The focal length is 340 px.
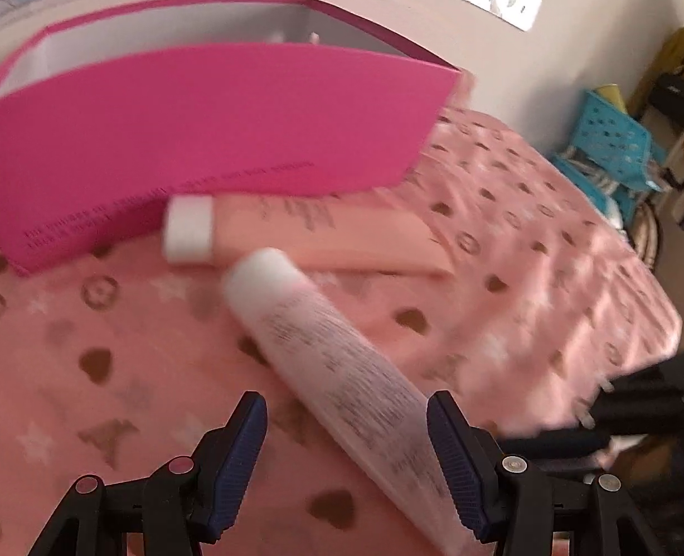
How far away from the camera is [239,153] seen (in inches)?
6.69

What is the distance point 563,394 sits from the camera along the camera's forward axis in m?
0.167

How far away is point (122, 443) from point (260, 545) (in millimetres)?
66

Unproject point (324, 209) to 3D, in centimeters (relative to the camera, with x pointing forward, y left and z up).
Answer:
(18.4, 1.0, 3.7)

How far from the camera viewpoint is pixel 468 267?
0.724 ft

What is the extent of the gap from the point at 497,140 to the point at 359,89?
330 mm

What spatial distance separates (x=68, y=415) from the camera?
102 millimetres

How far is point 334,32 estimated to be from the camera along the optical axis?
0.283 metres

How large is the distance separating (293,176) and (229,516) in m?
0.183

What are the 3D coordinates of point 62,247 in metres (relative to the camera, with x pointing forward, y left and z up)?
(0.142, 0.153, 0.021)

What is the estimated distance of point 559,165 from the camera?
2.494 ft

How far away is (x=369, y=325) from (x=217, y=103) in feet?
0.435

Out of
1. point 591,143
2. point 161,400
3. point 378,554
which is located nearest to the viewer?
point 378,554

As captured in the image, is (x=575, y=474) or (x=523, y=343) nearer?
(x=575, y=474)

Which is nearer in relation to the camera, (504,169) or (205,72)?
(205,72)

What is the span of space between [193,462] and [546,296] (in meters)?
0.244

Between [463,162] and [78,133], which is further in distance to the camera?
[463,162]

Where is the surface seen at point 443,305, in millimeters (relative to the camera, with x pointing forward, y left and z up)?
(191, -58, -15)

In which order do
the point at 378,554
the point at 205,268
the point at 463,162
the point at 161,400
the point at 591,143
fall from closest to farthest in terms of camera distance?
the point at 378,554 → the point at 161,400 → the point at 205,268 → the point at 463,162 → the point at 591,143

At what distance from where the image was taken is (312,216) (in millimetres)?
176

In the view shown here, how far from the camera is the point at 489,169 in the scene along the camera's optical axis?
1.111ft

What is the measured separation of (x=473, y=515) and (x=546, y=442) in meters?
0.080

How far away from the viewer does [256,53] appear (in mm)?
128
